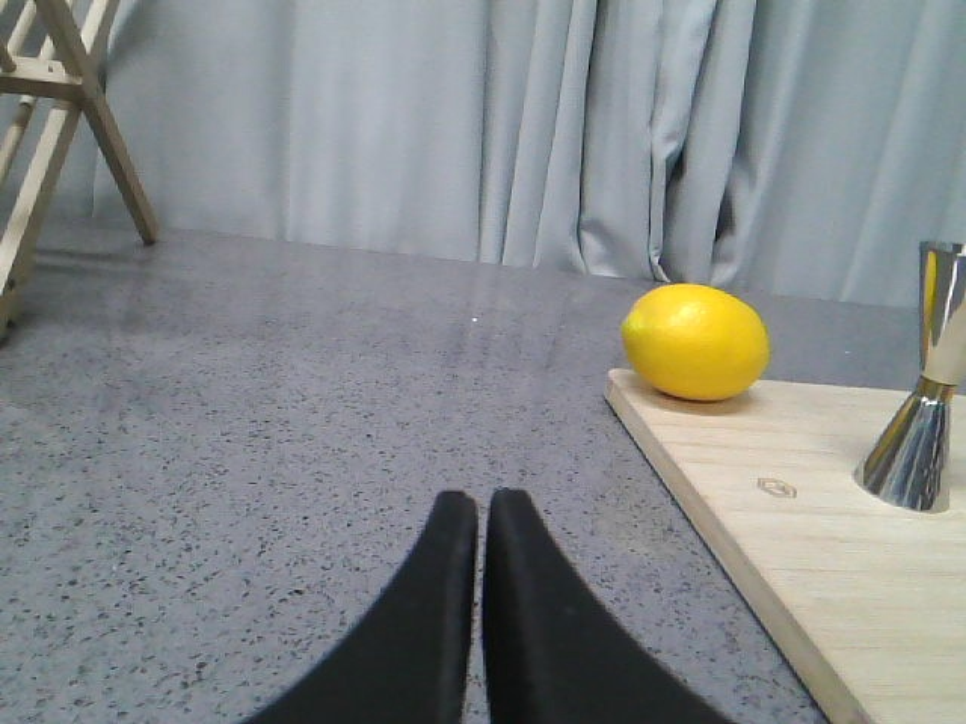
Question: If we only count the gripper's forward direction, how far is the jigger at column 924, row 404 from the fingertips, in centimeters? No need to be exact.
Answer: 20 cm

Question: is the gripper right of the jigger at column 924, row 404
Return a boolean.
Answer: false

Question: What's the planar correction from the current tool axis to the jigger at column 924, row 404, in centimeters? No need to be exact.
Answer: 20 cm right; 8 cm down

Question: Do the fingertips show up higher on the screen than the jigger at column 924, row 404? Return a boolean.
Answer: false

